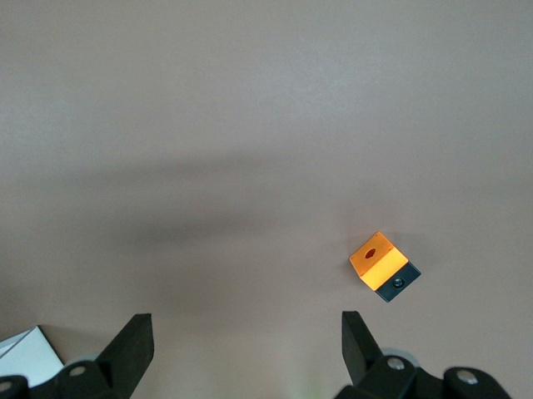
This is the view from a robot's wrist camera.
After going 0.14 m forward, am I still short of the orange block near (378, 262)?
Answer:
Yes
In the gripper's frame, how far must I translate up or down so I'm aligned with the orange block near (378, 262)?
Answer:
The up/down move of the end effector in its own frame that lines it up with the orange block near (378, 262) is 7 cm down.
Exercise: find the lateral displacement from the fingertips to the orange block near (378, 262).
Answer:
18 cm to the right to line up with the orange block near (378, 262).
